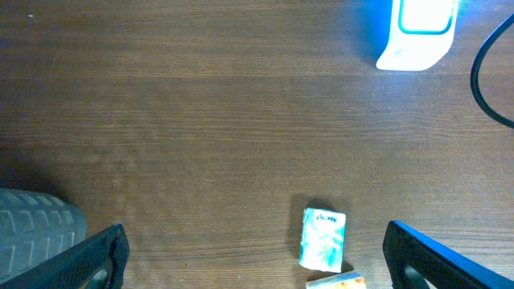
The side offset from the fingertips to the green packet at [322, 242] works out to 0.084 m right.
The green packet at [322, 242] sits 0.340 m from the camera.
In the gripper frame, the green packet at [322, 242]'s up/down displacement from the approach line is 0.191 m down.
